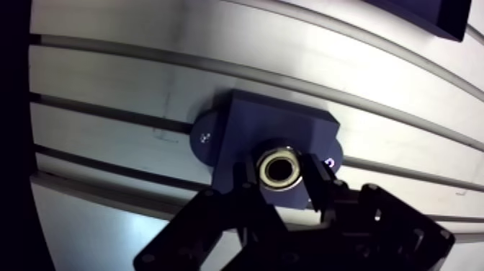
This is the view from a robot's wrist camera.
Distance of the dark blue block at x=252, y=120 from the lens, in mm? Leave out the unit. 175
